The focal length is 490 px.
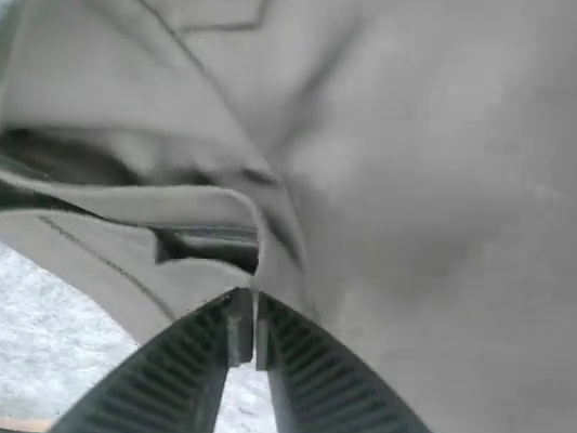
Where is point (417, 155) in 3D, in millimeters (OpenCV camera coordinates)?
(36, -17, 135)

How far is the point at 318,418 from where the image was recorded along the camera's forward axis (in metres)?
0.09

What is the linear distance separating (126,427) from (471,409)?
0.15 m

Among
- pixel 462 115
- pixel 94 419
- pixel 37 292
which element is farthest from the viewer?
pixel 37 292

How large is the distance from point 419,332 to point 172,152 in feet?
0.34

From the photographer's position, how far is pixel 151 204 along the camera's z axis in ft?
0.46

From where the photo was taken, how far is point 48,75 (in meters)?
0.12

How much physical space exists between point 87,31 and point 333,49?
0.06 metres

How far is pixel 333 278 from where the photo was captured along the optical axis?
0.16 meters

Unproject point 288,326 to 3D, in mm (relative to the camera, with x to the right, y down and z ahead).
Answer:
(0, 27, 118)

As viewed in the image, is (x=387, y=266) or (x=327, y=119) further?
(x=387, y=266)

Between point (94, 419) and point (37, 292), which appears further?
point (37, 292)

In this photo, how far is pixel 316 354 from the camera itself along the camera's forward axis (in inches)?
4.18

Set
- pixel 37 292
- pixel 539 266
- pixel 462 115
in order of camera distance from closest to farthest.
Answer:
pixel 462 115, pixel 539 266, pixel 37 292

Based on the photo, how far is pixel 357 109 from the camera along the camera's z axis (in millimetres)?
130

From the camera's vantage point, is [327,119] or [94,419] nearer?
[94,419]

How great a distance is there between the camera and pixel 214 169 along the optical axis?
13.8 centimetres

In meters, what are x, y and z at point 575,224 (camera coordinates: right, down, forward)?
(0.084, 0.002, 0.144)

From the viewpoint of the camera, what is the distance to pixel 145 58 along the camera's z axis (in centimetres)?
12.4

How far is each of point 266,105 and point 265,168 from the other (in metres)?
0.02

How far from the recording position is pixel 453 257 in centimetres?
15.3

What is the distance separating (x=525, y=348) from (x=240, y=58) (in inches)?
5.32

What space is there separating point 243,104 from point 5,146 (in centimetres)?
6.8
